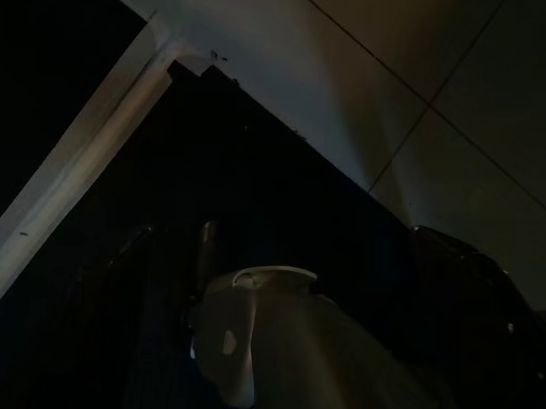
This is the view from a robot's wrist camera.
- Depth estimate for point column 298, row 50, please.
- Around 23.8 in.
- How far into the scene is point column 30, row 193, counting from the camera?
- Around 20.2 in.
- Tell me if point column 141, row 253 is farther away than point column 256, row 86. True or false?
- False.
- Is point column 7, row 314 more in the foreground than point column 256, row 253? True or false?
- True.
